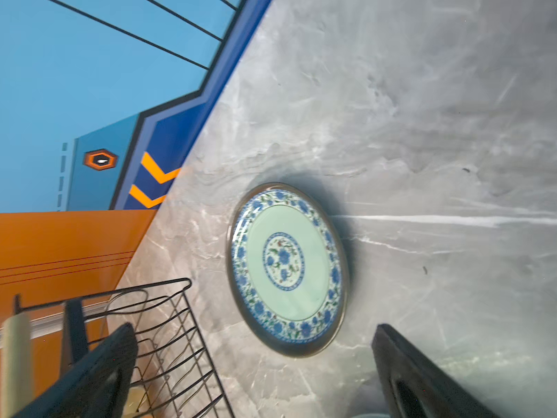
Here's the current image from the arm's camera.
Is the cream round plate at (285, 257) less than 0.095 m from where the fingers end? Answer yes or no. no
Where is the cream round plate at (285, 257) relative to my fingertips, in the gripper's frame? 0.030 m right / 0.067 m down / 0.128 m forward
